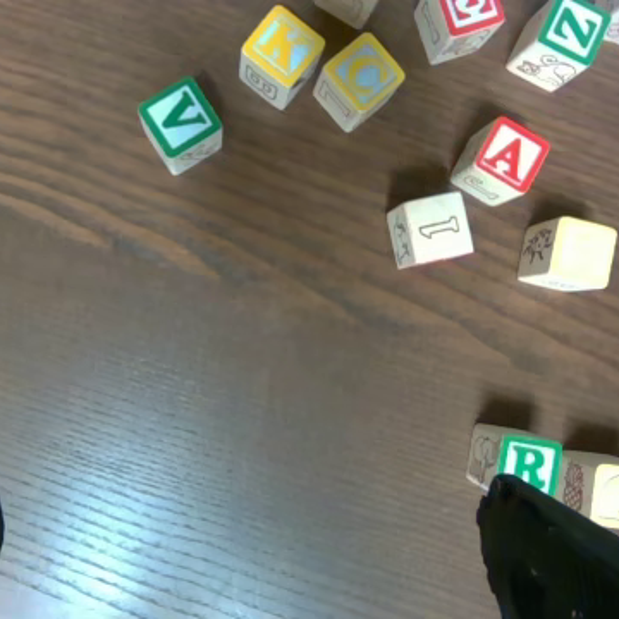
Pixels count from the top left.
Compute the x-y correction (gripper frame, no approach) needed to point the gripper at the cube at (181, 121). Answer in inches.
Left: 1.0 in; up: 1.4 in
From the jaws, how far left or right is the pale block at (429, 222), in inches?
Right: 3.6 in
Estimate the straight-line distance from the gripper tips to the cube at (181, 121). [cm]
About 20.7 cm
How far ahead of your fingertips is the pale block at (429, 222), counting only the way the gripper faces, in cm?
About 18.5 cm
